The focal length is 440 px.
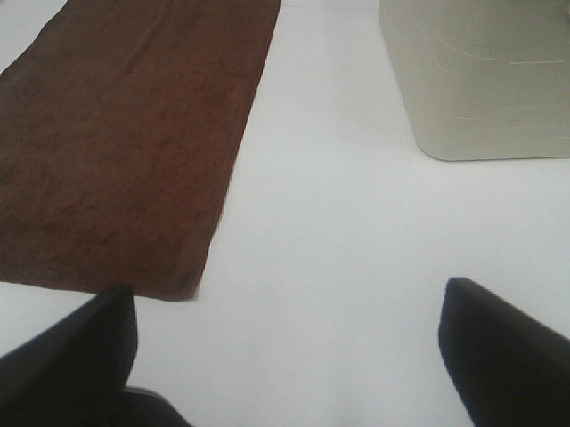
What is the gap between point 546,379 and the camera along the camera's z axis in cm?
7.7

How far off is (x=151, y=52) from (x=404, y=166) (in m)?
0.36

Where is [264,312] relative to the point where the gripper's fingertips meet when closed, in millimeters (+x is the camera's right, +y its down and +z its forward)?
(-18, 63, 247)

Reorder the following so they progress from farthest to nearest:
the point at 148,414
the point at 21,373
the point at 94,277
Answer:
1. the point at 94,277
2. the point at 148,414
3. the point at 21,373

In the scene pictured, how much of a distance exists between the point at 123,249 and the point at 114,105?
0.20 metres

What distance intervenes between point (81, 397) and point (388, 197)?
383mm

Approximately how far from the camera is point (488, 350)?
0.10 metres

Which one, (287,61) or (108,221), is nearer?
(108,221)

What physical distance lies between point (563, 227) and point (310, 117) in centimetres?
27.6

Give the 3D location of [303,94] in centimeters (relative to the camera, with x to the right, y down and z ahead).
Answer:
(2.2, -12.5, 53.8)

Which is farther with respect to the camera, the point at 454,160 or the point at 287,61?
the point at 287,61

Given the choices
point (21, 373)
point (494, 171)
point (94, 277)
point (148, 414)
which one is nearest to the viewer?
point (21, 373)

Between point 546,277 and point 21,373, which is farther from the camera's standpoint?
point 546,277

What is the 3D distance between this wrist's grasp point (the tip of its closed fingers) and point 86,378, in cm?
5.0

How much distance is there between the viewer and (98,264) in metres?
0.39

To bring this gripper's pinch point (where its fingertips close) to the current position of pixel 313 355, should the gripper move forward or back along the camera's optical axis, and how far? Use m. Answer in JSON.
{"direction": "forward", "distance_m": 0.225}

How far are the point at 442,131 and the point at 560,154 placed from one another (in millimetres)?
136

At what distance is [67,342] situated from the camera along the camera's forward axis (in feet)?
0.28

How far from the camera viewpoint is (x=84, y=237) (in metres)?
0.41

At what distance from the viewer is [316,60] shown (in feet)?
1.91

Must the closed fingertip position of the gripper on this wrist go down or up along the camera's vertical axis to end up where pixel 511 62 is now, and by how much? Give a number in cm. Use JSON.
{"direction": "up", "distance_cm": 14.3}

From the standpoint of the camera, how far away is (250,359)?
34.4cm

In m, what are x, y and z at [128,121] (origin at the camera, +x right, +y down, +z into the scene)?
(-0.176, -0.087, 0.505)

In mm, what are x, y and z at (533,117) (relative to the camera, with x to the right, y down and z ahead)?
(232, -75, 422)

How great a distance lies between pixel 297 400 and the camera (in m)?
0.33

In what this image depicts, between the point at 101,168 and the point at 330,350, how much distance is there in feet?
0.96

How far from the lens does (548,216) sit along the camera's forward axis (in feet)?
1.40
